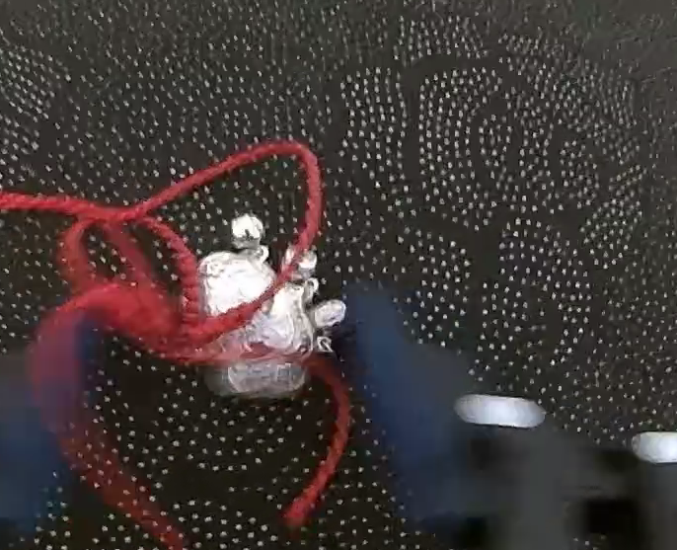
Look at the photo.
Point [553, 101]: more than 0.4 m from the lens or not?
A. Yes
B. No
B
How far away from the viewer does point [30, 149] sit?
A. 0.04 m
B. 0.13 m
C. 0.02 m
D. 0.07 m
B
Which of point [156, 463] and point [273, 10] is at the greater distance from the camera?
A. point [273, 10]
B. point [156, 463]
A
